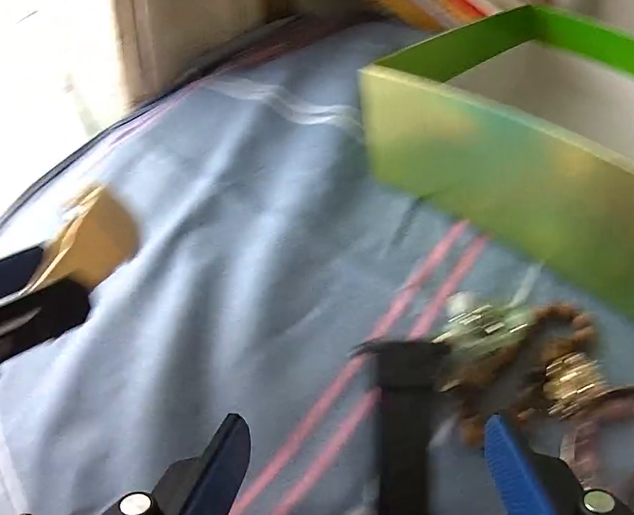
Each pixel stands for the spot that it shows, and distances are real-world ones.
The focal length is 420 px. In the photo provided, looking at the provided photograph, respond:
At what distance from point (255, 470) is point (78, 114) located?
48.7cm

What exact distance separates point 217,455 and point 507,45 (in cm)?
32.2

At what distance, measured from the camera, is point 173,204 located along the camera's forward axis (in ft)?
0.882

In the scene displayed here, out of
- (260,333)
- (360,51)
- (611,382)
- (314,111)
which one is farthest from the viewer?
(360,51)

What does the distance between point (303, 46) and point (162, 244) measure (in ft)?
0.992

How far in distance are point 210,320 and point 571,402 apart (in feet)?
0.532

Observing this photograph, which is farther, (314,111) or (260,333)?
(314,111)

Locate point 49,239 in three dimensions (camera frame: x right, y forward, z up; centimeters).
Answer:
(-20.7, 28.2, 2.0)

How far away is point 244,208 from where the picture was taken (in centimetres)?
24.9

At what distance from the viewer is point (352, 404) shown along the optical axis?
0.157 m

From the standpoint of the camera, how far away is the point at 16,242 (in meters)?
0.299

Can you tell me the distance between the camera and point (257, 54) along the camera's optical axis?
437mm

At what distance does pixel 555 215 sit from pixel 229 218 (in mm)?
174

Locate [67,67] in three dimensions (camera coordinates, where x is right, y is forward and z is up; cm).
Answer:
(-30.9, 41.5, 23.8)

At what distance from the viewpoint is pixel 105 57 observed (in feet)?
1.270

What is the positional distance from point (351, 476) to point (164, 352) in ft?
0.344

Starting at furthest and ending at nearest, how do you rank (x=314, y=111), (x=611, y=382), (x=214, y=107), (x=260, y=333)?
1. (x=214, y=107)
2. (x=314, y=111)
3. (x=260, y=333)
4. (x=611, y=382)

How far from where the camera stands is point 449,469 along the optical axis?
0.132 metres

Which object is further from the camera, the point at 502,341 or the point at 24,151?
the point at 24,151

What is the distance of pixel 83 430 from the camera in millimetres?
169

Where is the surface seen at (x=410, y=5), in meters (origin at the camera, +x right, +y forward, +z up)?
(0.093, 0.403, 0.283)

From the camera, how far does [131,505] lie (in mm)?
64

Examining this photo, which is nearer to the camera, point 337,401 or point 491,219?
point 337,401
